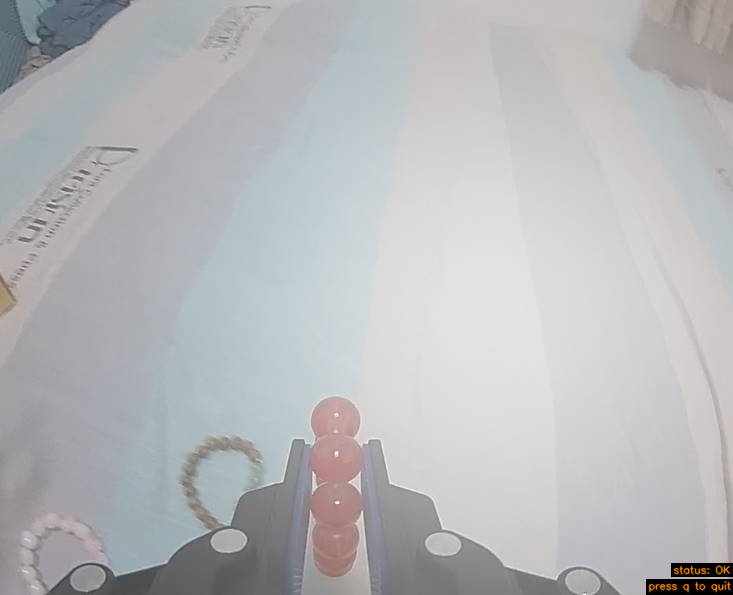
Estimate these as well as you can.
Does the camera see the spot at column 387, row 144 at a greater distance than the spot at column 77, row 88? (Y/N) N
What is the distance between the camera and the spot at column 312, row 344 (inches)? 13.1 inches from the camera.
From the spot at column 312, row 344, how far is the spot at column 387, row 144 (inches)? 12.6 inches
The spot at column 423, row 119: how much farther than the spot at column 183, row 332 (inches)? My estimate is 10.8 inches.
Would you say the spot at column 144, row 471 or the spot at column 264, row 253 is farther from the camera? I think the spot at column 264, row 253.
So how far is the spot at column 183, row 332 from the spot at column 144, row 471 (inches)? 4.5 inches
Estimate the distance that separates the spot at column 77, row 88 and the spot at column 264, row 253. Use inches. Around 25.1 inches.
